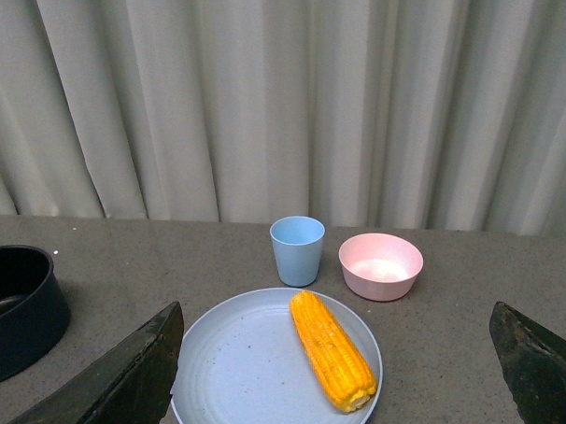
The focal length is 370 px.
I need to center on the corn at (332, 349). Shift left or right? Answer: right
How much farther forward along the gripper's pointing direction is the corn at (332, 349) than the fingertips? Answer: 19.3 cm
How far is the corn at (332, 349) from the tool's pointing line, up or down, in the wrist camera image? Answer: down: 23.1 cm
